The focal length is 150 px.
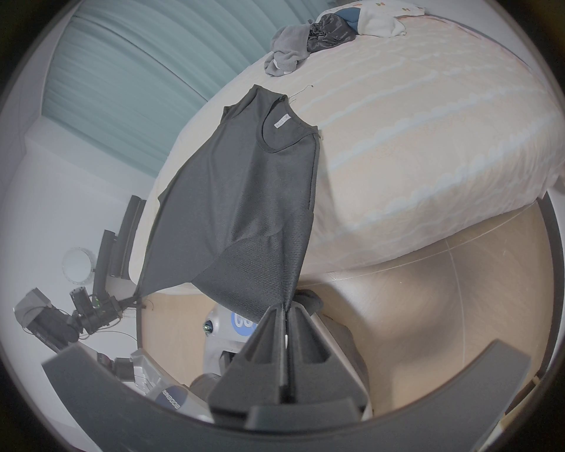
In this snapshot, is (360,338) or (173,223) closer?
(173,223)

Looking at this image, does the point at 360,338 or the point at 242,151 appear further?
the point at 360,338

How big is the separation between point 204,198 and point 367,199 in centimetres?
27.9

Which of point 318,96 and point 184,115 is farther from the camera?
point 184,115

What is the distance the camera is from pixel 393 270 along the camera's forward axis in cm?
41.8

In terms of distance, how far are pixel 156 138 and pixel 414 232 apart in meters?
2.557

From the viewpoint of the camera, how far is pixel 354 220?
0.150 metres

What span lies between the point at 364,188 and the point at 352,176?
18 mm

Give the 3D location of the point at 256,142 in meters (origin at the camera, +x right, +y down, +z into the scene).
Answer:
(-0.043, -0.144, 0.239)

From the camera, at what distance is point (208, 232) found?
24.5 cm

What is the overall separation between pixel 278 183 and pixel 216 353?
529 mm

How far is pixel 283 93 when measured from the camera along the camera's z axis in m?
0.284

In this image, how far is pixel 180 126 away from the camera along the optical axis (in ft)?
4.646

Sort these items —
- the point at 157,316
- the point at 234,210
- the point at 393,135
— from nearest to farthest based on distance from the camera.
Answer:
the point at 393,135 → the point at 234,210 → the point at 157,316

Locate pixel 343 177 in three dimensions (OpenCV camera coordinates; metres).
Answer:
(0.065, -0.052, 0.149)

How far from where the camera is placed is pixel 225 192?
0.816ft

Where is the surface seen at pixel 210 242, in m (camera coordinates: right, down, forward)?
(-0.118, 0.026, 0.238)

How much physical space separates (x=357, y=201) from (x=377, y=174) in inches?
1.35

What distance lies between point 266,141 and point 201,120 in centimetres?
83.2

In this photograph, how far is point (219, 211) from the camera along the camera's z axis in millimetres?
243

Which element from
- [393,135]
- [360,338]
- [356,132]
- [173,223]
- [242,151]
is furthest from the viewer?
[360,338]

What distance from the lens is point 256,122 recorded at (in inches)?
10.61

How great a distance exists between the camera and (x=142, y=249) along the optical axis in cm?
53.5
